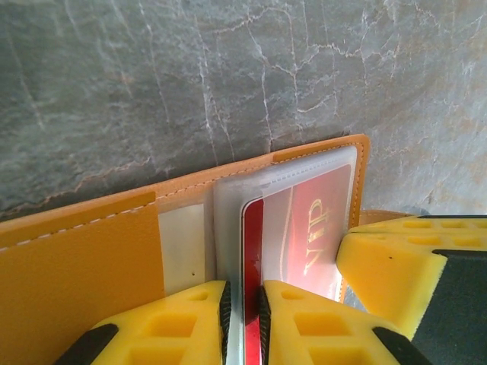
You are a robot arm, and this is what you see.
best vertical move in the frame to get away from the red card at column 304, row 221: down
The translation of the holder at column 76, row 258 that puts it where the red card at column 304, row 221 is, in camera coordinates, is 55 mm right, 2 mm up and 43 mm forward.
